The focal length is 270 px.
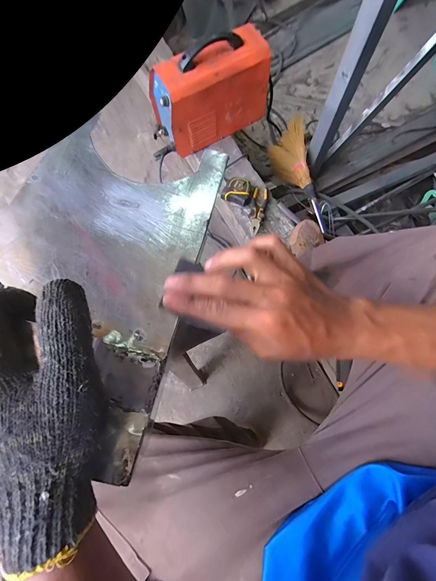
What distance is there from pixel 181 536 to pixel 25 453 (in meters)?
0.275

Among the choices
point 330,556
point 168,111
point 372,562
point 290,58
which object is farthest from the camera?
point 290,58

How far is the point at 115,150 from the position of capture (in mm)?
1064

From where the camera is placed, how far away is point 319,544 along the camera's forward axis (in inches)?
10.96

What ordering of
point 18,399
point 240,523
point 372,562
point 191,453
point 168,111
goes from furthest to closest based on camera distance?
1. point 168,111
2. point 191,453
3. point 240,523
4. point 372,562
5. point 18,399

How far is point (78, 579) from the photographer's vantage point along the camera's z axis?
13.9cm

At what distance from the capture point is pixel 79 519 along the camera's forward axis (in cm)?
14.6

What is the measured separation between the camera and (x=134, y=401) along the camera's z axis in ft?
0.686

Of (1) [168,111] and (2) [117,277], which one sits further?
(1) [168,111]

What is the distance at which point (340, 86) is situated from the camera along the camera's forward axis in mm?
714

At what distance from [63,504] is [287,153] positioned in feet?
3.587

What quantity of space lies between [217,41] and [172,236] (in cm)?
76.0

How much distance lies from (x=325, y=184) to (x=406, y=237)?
2.684 feet

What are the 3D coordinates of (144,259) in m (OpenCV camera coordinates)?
(-0.070, -0.029, 0.255)

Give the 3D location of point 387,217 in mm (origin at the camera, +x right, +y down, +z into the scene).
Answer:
(660, -284, 1047)

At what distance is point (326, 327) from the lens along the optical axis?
227 millimetres

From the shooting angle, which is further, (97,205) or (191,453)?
(191,453)

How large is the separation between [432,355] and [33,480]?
29.9 centimetres

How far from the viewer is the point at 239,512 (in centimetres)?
30.7

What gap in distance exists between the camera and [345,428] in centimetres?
31.6

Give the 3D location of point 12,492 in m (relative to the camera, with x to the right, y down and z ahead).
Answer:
(-0.106, 0.104, 0.135)

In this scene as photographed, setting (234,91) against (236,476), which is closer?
(236,476)

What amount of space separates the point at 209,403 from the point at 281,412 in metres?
0.216
